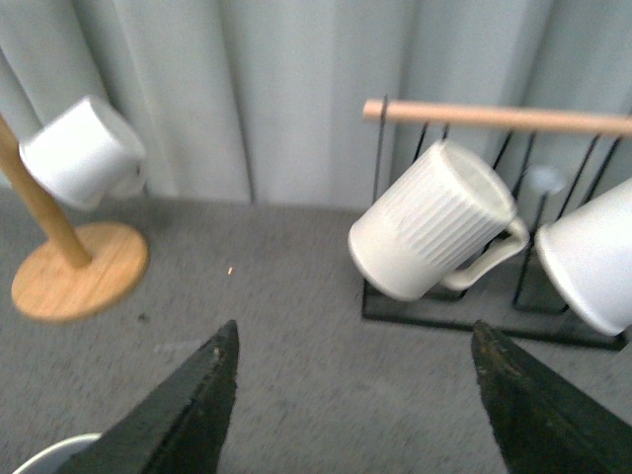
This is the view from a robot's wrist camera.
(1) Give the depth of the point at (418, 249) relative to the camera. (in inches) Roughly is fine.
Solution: around 10 inches
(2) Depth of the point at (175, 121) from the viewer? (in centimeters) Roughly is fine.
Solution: around 42 centimeters
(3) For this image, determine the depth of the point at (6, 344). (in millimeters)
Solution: around 351 millimeters
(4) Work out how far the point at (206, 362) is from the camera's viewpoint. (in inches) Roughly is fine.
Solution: around 3 inches
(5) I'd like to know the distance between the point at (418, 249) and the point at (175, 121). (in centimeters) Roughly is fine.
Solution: around 30 centimeters
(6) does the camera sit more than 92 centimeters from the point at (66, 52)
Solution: no
